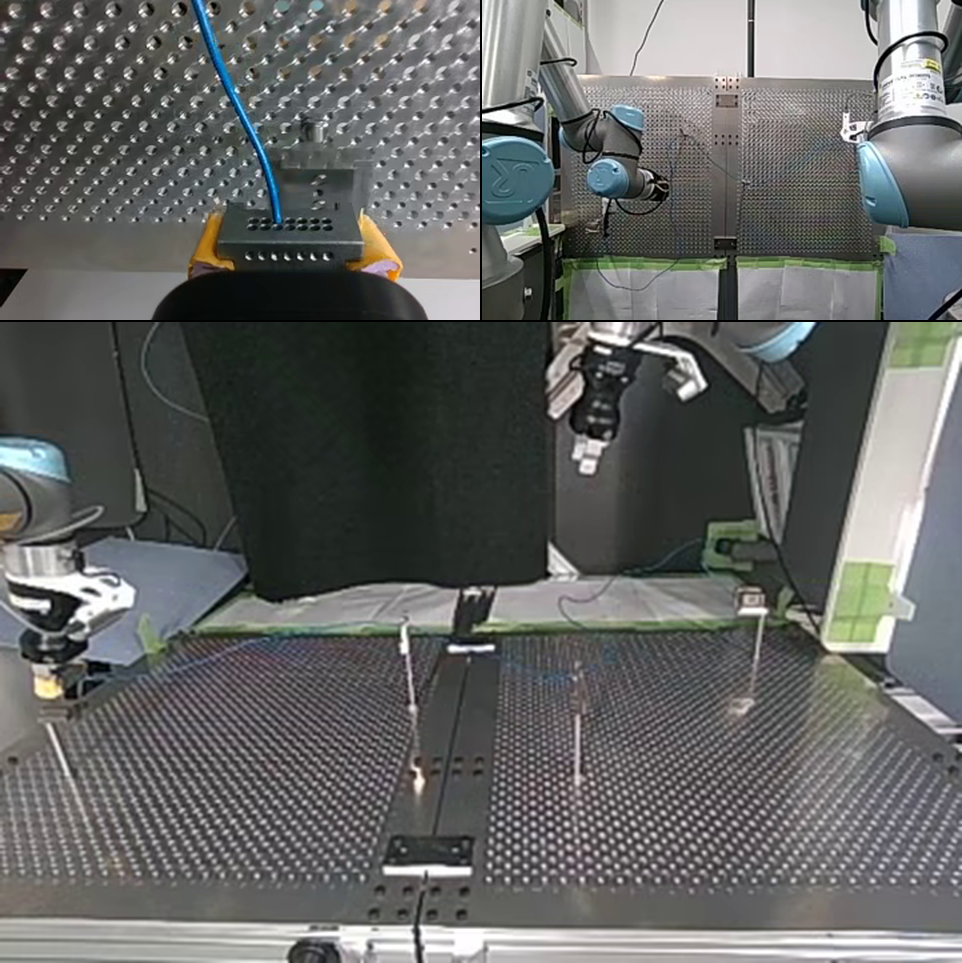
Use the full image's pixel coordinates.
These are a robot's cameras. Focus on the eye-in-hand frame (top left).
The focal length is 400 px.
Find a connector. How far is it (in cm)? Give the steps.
Pixel: (289, 231)
Edges: (222, 218), (356, 218)
Size in the image = 356 - 222 = 134 px
Real size ≈ 4.0 cm
Distance = focal length * real size / size in the image = 400 * 4.0 / 134 = 11.9 cm
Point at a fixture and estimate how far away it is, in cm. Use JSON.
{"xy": [323, 175], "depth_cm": 16.1}
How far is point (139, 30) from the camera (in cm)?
24.7
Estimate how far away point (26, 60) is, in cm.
26.2
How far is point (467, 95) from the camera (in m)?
0.262
